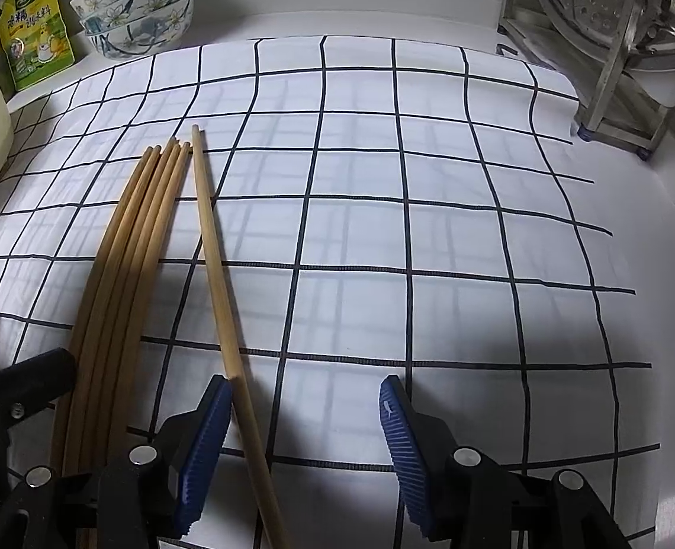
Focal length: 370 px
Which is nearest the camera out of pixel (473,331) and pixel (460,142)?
pixel (473,331)
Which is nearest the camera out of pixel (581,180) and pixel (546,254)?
pixel (546,254)
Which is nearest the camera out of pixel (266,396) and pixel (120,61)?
pixel (266,396)
